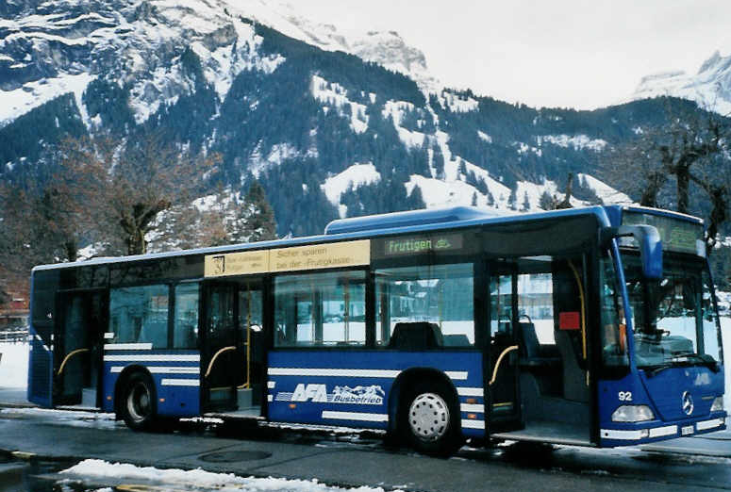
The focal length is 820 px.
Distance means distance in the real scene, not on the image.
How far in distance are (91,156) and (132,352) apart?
28789mm

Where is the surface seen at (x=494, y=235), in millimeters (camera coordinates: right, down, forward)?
(1637, -137, 10336)

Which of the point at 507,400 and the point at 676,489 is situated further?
the point at 507,400

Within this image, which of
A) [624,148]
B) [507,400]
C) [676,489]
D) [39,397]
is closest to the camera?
[676,489]

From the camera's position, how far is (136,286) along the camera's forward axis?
14734 mm

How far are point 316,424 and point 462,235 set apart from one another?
3.60 metres

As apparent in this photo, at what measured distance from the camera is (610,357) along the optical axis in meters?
8.96

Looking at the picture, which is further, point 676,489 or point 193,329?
point 193,329

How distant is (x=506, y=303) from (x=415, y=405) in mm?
1806

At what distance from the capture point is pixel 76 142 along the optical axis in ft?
134

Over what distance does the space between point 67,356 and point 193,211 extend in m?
26.8

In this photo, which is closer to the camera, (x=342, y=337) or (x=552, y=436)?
(x=552, y=436)

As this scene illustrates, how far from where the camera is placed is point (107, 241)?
142 ft

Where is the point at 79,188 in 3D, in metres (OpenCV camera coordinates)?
(-13.81, -2.76, 39.85)

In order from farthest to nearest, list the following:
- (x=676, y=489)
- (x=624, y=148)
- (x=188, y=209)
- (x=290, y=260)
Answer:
1. (x=188, y=209)
2. (x=624, y=148)
3. (x=290, y=260)
4. (x=676, y=489)

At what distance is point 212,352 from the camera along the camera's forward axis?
44.4 feet

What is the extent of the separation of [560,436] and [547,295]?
1810 mm

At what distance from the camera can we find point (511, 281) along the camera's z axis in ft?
34.1

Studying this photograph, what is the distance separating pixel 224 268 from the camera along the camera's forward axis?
13510 millimetres

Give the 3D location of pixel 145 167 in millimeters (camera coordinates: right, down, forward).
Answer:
(-11047, -3959, 41391)

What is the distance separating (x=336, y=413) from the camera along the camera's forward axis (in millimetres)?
11611

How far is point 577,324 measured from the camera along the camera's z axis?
957cm

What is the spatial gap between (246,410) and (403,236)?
14.3ft
